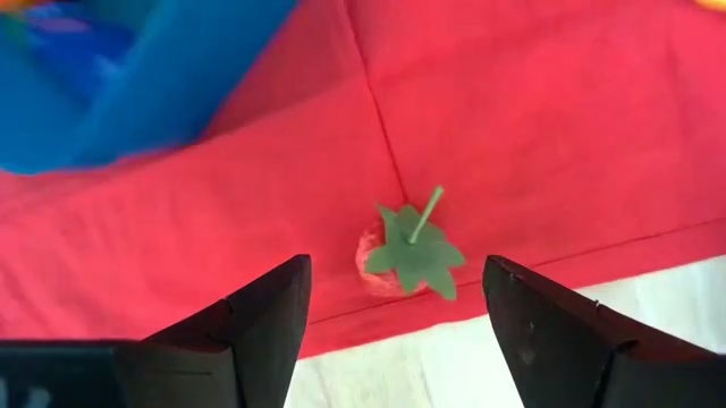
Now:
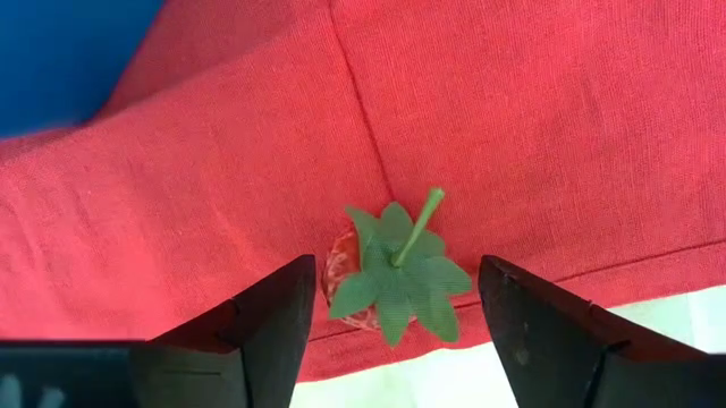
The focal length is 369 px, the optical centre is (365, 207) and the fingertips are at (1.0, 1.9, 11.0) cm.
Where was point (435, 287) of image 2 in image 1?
[439, 259]
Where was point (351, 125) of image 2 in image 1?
[377, 148]
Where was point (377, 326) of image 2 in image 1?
[398, 284]
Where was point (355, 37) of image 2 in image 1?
[383, 89]
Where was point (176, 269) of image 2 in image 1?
[240, 255]
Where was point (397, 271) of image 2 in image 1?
[411, 246]
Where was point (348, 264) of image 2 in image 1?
[376, 241]
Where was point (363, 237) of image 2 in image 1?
[387, 223]
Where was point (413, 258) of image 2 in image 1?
[422, 240]
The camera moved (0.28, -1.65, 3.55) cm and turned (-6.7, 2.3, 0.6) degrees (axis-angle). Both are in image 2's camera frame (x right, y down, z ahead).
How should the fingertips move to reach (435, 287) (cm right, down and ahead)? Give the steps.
Same point in image 1: (439, 259)
Lens distortion: small
Without the rotation = (439, 259) rotated by (6.7, -2.3, -0.6) degrees = (423, 215)
Shift in y = 215 - 287 = -72 px
Pixels from centre = 215 - 207 = 8 px
Depth = (focal length · move down - pixels from centre · move ahead) / shift = (369 · (-1.65) - 8 · 3.55) / (-72) = (-608.85 - 28.4) / (-72) = -637.25 / (-72) = 8.9 cm
Right of the camera = (x - centre x) · depth / focal length = (435 - 365) · 8.9 / 369 = 1.7 cm
Down from the camera = (y - centre y) · depth / focal length = (287 - 207) · 8.9 / 369 = 1.9 cm
Offset = (right, down, depth) - fingertips = (1.7, 1.9, 8.9) - (1.0, 1.9, 11.0) = (0.7, 0.0, -2.1) cm
Between the fingers? yes
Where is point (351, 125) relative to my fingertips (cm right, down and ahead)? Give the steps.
Same point in image 1: (377, 148)
Lens distortion: small
Without the rotation = (377, 148) rotated by (6.7, -2.3, -0.6) degrees = (361, 103)
Shift in y = 103 - 125 = -22 px
Pixels from centre = 103 - 207 = -104 px
Depth = (focal length · move down - pixels from centre · move ahead) / shift = (369 · (-1.65) - (-104) · 3.55) / (-22) = (-608.85 - (-369.2)) / (-22) = -239.65 / (-22) = 10.9 cm
Right of the camera = (x - centre x) · depth / focal length = (351 - 365) · 10.9 / 369 = -0.4 cm
Down from the camera = (y - centre y) · depth / focal length = (125 - 207) · 10.9 / 369 = -2.4 cm
Offset = (right, down, depth) - fingertips = (-0.4, -2.4, 10.9) - (1.0, 1.9, 11.0) = (-1.4, -4.3, -0.1) cm
Between the fingers? no
